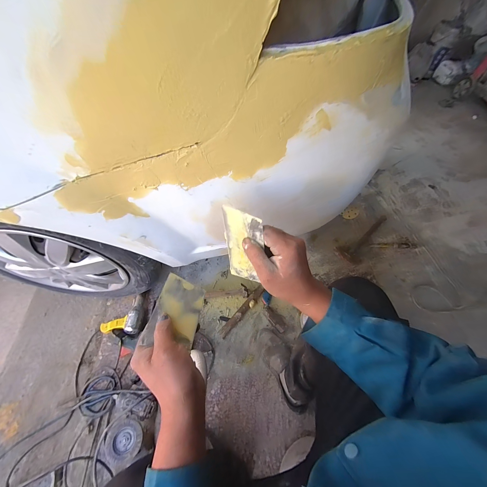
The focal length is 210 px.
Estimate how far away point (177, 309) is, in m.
0.35
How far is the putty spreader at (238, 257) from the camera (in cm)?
35.4
